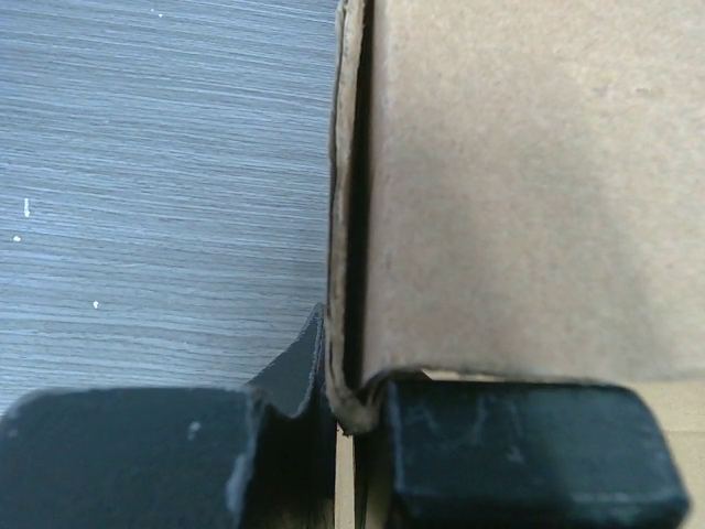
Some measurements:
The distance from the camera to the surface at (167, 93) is 25.3 cm.
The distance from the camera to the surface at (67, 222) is 22.4 cm.
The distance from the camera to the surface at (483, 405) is 3.4 cm.
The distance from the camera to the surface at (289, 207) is 23.8 cm.
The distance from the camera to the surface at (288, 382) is 8.3 cm.
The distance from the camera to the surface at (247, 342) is 21.4 cm.
